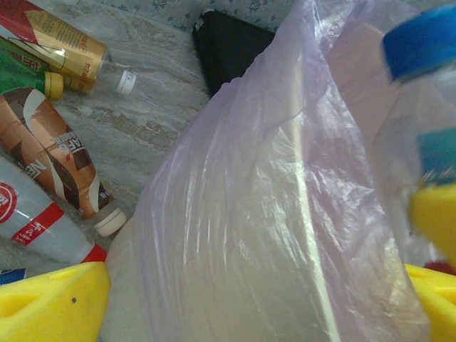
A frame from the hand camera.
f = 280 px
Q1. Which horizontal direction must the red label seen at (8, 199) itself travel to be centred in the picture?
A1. right

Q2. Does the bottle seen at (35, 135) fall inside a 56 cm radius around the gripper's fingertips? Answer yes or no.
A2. yes

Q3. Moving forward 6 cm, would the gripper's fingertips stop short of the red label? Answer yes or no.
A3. yes

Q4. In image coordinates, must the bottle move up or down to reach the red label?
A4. down

